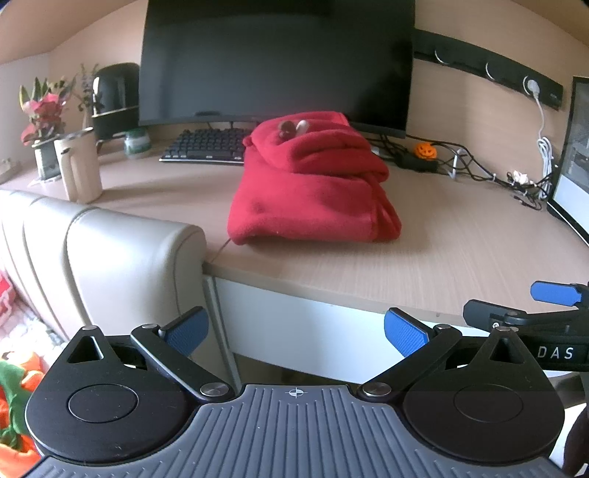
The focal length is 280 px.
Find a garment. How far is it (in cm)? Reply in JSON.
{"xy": [313, 185], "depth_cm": 34.1}
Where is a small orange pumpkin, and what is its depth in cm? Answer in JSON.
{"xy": [424, 150], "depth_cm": 62.4}
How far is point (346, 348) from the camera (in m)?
0.323
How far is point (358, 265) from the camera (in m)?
0.323
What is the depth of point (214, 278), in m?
0.324
